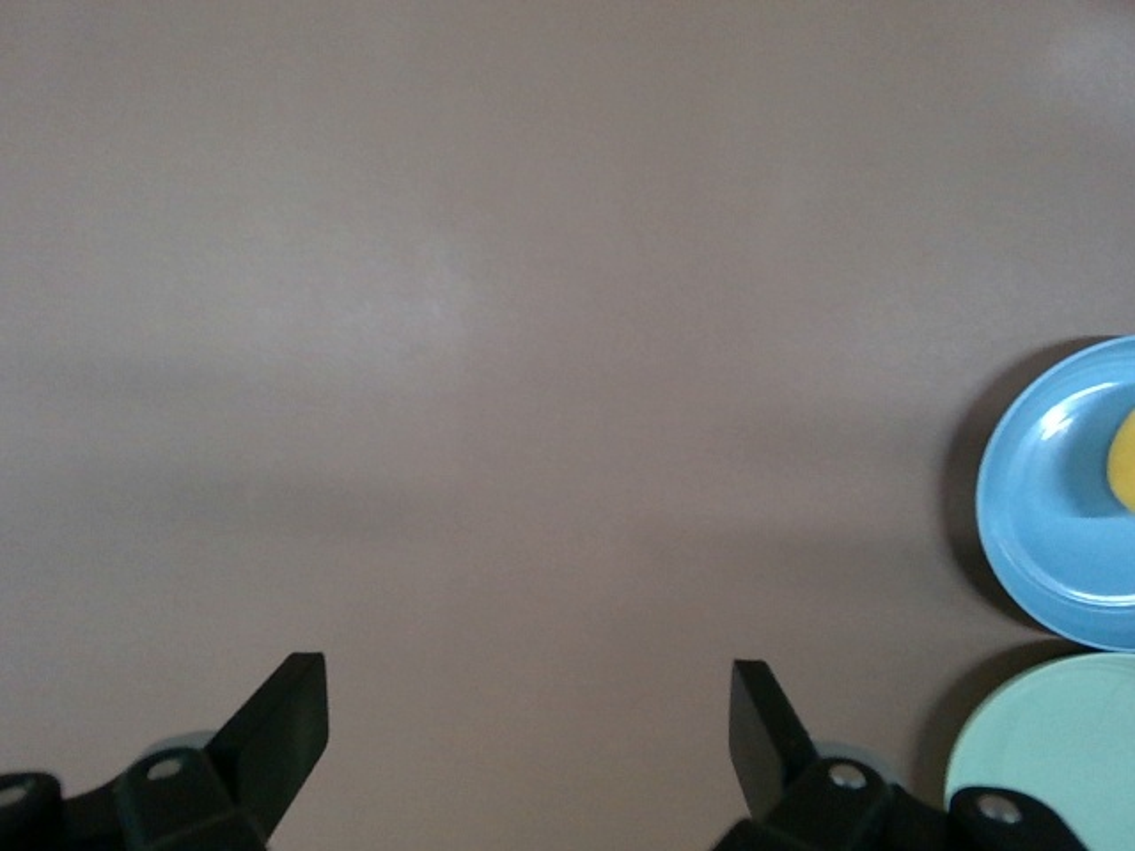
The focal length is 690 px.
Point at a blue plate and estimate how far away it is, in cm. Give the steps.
Position in the image: (1057, 532)
Edges: (1055, 367), (1055, 630)
Size in the image = 630 - 367 = 263 px
Physical size ≈ 16.4 cm
Depth = focal length * physical size / size in the image = 690 * 16.4 / 263 = 43.0 cm
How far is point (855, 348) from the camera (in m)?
0.445
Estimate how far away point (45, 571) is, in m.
0.511
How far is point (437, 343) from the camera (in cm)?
46.8
